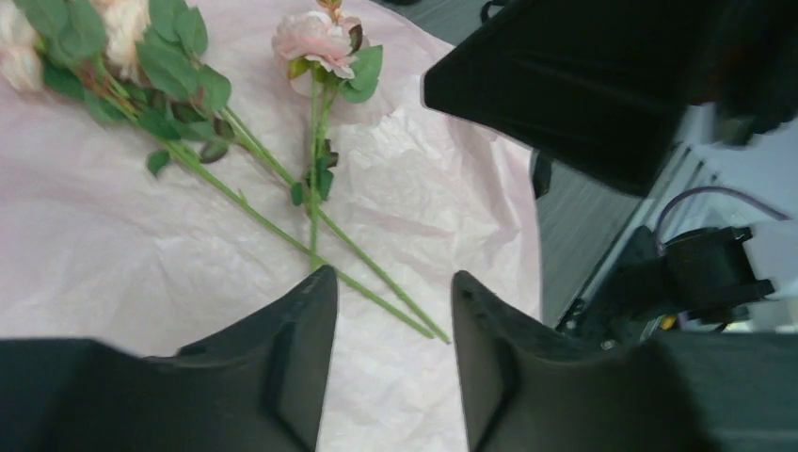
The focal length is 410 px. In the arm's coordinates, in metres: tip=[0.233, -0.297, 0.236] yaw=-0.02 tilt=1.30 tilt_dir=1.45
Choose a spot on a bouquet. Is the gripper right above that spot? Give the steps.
Bouquet: pixel (109, 52)
Where the gripper would land: (306, 349)
Error right in the picture ≈ -0.180 m
Error up in the picture ≈ 0.207 m
Picture right, in the arm's axes = (cos(yaw), sin(yaw)) = (cos(-0.02), sin(-0.02)) = (1.000, -0.020)
Picture up, in the arm's axes = (-sin(yaw), cos(yaw)) = (0.020, 1.000)
Move = error right * picture right + error up * picture up = -0.180 * (1.000, -0.020) + 0.207 * (0.020, 1.000) = (-0.176, 0.211) m
Target = tip + move = (0.233, -0.297) + (-0.176, 0.211) = (0.057, -0.086) m
Distance to move = sqrt((-0.176)^2 + 0.211^2) = 0.275 m
Lined up (within 0.02 m)? 0.275 >= 0.02, so no
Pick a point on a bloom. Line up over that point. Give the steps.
Bloom: pixel (21, 63)
Where the gripper would land: (306, 349)
Error right in the picture ≈ -0.235 m
Error up in the picture ≈ 0.189 m
Picture right, in the arm's axes = (cos(yaw), sin(yaw)) = (cos(-0.02), sin(-0.02)) = (1.000, -0.020)
Picture up, in the arm's axes = (-sin(yaw), cos(yaw)) = (0.020, 1.000)
Move = error right * picture right + error up * picture up = -0.235 * (1.000, -0.020) + 0.189 * (0.020, 1.000) = (-0.231, 0.194) m
Target = tip + move = (0.233, -0.297) + (-0.231, 0.194) = (0.002, -0.103) m
Distance to move = sqrt((-0.231)^2 + 0.194^2) = 0.302 m
Already lined up (within 0.02 m)? 0.302 >= 0.02, so no
